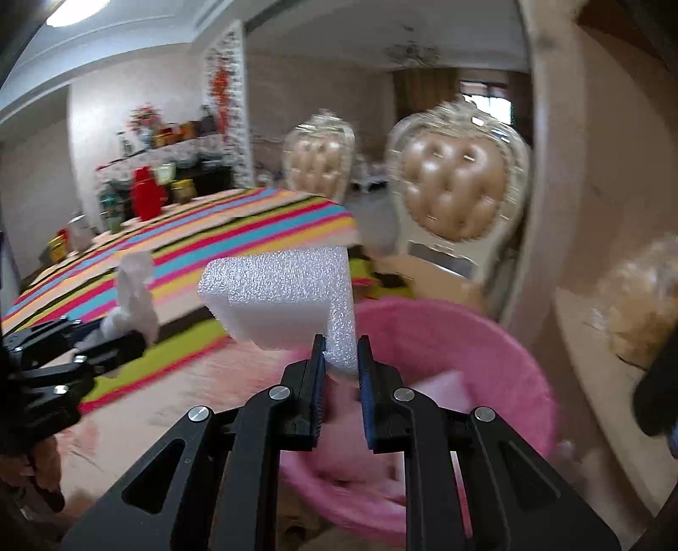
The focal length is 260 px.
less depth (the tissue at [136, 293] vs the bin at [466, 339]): tissue
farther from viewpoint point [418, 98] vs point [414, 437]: point [418, 98]
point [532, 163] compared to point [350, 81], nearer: point [532, 163]
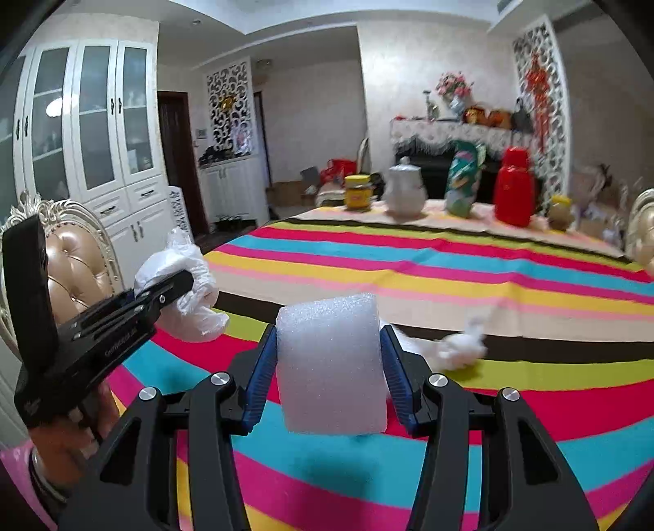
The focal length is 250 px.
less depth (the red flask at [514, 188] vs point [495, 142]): red flask at [514, 188]
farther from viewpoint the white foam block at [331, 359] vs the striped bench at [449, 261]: striped bench
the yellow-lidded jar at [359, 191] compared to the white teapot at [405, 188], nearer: white teapot
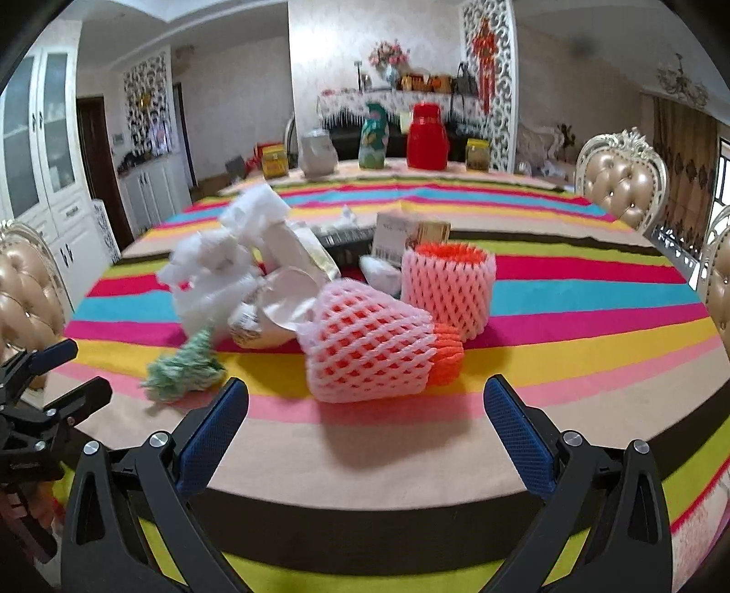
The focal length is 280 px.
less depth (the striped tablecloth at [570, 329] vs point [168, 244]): striped tablecloth at [570, 329]
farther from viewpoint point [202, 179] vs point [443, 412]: point [202, 179]
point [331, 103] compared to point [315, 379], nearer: point [315, 379]
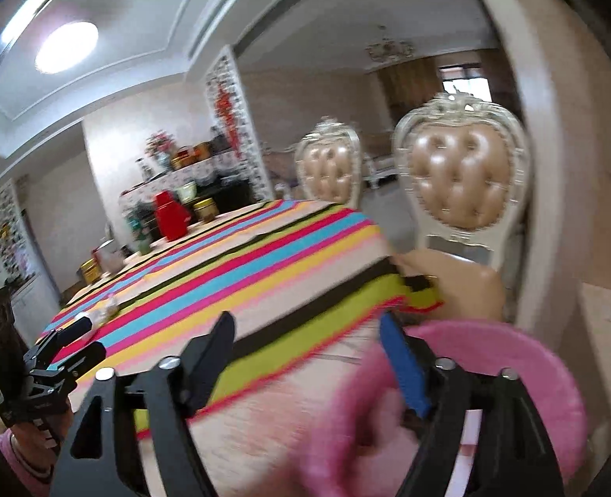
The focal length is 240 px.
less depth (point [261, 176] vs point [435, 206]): point [435, 206]
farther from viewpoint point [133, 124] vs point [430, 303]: point [133, 124]
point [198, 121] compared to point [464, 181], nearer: point [464, 181]
